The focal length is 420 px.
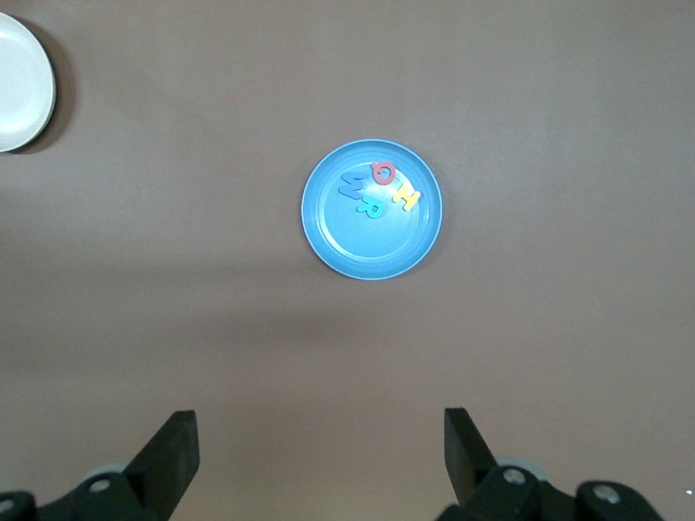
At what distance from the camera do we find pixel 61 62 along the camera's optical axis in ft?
2.041

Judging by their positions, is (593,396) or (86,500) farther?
(593,396)

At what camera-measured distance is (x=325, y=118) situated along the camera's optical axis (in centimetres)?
60.5

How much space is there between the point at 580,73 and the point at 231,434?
0.741 meters

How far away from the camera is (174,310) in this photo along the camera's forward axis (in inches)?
25.72

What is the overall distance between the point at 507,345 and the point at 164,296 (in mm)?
528

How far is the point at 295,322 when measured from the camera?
0.640m

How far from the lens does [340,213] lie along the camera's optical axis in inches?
24.12

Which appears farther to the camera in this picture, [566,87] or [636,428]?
[636,428]

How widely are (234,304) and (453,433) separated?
55.2cm

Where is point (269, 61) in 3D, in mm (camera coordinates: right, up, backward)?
(-115, 289, -601)

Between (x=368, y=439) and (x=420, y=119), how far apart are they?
485 millimetres

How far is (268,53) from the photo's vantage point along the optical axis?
60.0 centimetres

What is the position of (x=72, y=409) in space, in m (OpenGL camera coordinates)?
(-0.457, -0.243, -0.685)

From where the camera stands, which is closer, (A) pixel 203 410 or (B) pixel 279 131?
(B) pixel 279 131

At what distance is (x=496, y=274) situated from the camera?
0.610 metres

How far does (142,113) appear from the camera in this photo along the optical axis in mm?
622

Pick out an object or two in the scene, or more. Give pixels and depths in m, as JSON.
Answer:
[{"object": "blue plate", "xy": [369, 243], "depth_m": 0.614}]
